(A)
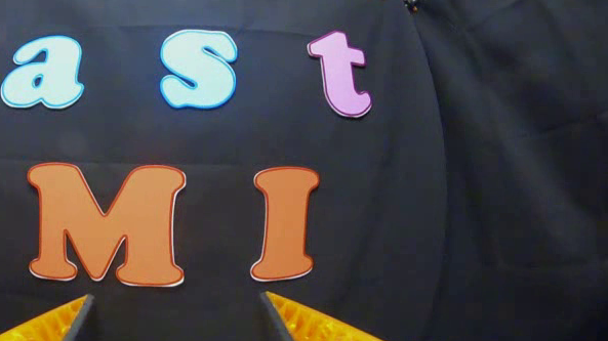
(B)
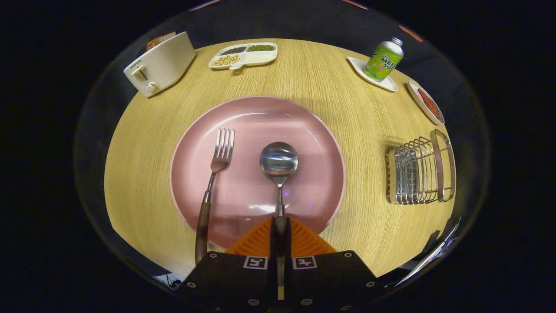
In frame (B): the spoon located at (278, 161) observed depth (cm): 15.5
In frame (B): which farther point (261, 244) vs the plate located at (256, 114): plate located at (256, 114)
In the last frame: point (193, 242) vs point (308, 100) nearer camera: point (193, 242)
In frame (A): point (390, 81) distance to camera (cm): 94.5
